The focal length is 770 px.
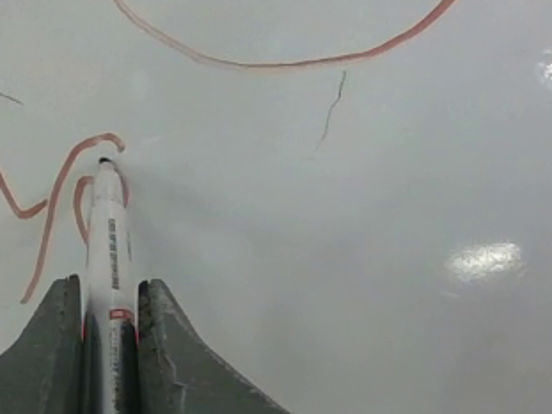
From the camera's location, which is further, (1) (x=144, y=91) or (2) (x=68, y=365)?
(1) (x=144, y=91)

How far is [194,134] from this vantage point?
0.211 m

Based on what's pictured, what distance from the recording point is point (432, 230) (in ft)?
0.692

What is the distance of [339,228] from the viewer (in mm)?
214

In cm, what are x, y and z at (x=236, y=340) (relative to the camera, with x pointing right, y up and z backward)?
(-1.2, -4.0, -23.1)

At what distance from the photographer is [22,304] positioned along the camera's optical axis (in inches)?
9.41

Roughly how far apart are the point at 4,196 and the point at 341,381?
115mm

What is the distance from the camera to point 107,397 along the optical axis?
107 mm

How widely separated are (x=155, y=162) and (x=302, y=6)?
0.058 meters

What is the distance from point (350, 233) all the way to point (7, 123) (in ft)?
0.338

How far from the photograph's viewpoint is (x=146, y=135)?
21.3 cm

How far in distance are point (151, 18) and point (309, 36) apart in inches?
1.63

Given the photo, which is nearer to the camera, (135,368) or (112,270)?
(135,368)

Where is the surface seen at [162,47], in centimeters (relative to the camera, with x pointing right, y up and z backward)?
(-3.1, 4.3, -20.4)

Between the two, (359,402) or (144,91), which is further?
(359,402)

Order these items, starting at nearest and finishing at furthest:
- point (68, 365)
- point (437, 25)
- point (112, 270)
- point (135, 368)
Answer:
point (68, 365), point (135, 368), point (112, 270), point (437, 25)

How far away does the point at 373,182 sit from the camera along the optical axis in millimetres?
209

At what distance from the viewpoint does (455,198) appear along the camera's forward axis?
0.207m

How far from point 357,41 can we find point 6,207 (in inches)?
4.49

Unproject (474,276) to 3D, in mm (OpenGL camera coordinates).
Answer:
(50, -18, -214)

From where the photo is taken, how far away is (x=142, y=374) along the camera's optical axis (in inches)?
4.31

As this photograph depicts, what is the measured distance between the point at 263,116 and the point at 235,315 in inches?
2.38

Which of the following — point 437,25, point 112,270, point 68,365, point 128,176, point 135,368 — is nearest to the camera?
point 68,365
